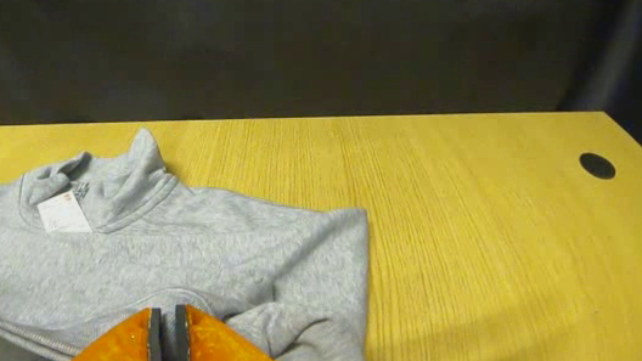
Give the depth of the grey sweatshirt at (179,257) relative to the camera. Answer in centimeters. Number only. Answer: 26.6
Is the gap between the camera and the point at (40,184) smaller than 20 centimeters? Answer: No.
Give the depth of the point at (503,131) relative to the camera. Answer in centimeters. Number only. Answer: 45.5
